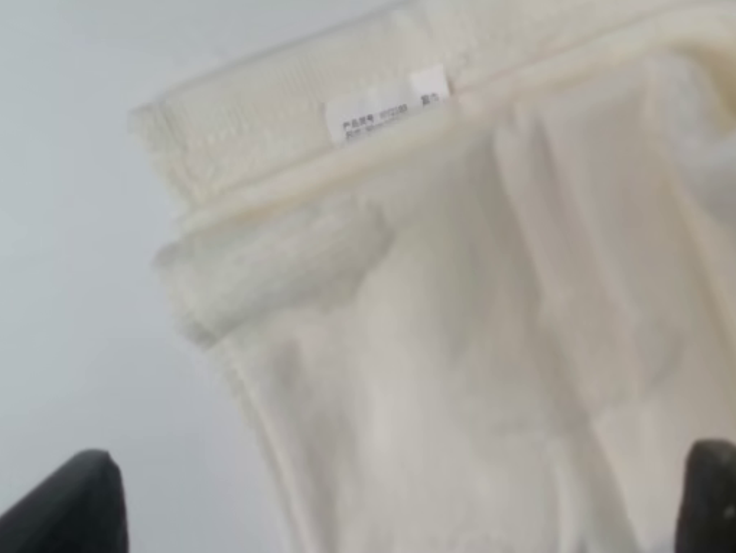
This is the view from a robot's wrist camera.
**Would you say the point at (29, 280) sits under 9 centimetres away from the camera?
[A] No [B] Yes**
[A]

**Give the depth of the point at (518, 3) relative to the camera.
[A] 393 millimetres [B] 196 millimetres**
[B]

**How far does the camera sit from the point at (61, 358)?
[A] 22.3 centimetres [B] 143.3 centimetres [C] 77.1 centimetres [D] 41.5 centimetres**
[A]

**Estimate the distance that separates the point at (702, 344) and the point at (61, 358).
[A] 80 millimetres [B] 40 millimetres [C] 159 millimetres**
[C]

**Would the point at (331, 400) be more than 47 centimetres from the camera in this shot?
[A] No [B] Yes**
[A]

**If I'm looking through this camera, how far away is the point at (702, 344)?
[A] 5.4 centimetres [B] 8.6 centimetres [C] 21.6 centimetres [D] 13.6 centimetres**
[C]

